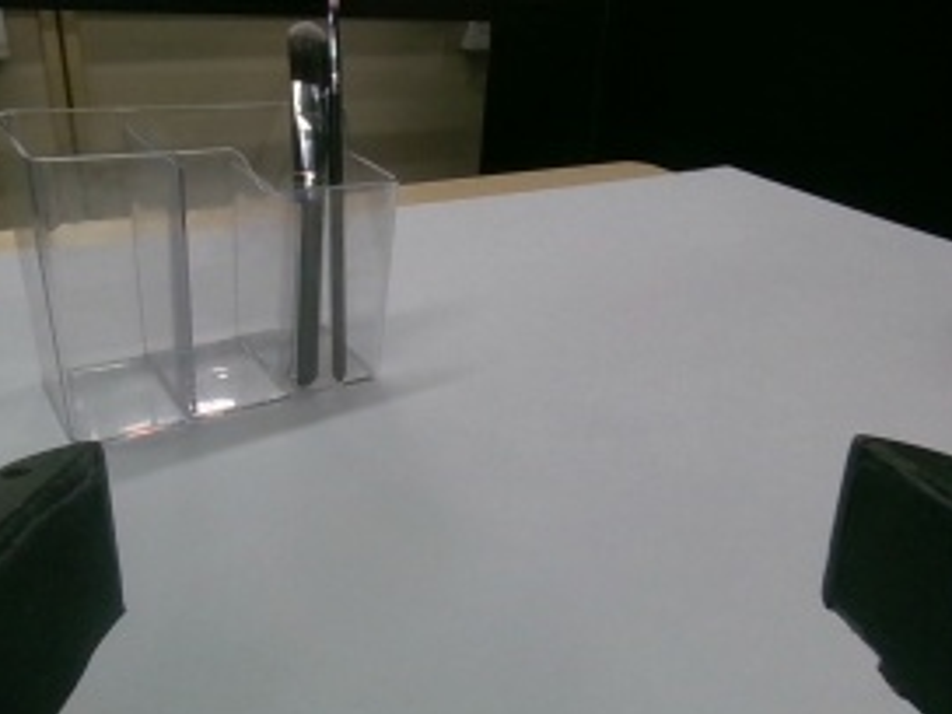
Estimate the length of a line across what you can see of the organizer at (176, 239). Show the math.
Actual span: about 11.4 cm
Edges: (189, 109), (240, 409)
Span in pixels = sqrt((240 - 189)^2 + (409 - 109)^2) = 304 px
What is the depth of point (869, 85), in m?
1.013
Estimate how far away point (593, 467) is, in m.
0.288
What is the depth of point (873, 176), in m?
1.033
